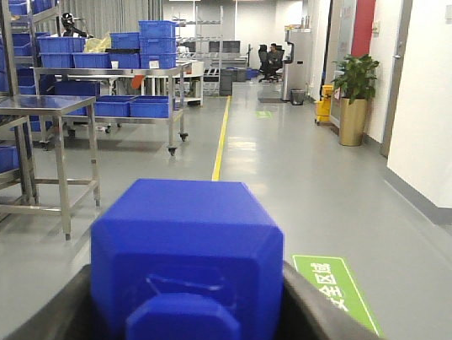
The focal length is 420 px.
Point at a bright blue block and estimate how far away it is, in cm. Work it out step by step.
Pixel: (202, 238)
Edge pixels: (91, 285), (281, 291)
Span in the image = √((281 − 91)² + (291 − 285)²) = 190 px
Actual span ≈ 4.5 cm
Distance = focal length × actual span ÷ span in the image = 420 × 4.5 ÷ 190 = 9.9 cm
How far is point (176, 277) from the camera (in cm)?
8.9
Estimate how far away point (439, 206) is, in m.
2.694
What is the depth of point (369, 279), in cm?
205.6
